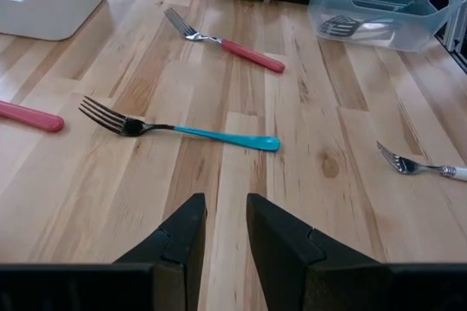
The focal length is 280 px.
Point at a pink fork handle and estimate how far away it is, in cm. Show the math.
Pixel: (271, 64)
Endpoints: (221, 43), (284, 69)
Apparent size = √((284 − 221)² + (69 − 43)²) = 68 px
Actual size ≈ 9.6 cm
Distance from the camera = focal length × actual size ÷ apparent size = 280 × 9.6 ÷ 68 = 39.5 cm
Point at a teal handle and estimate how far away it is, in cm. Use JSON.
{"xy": [262, 142], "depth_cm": 28.7}
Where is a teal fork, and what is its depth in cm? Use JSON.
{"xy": [127, 126], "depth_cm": 28.2}
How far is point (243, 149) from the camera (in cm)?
28.4
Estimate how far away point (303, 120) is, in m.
0.32
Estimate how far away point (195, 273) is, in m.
0.07
